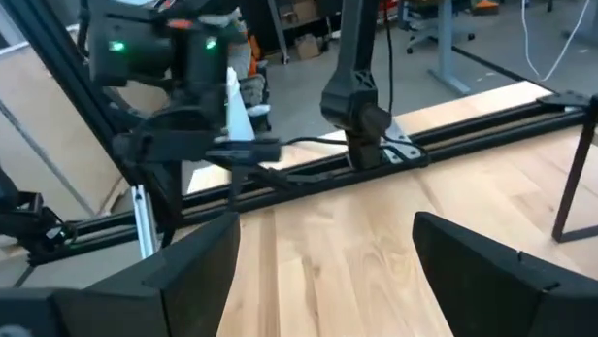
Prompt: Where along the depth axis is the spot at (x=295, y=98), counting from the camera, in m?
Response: Estimated at 3.009 metres.

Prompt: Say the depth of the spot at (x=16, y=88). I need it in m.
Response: 1.676 metres.

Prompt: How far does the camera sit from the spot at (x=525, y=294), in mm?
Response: I'd estimate 61 millimetres.

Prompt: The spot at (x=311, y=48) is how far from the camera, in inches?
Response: I'd estimate 152.5 inches.

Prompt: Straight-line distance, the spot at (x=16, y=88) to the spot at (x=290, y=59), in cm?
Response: Close to 296.7 centimetres.

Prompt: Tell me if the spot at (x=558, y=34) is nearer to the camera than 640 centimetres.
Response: Yes

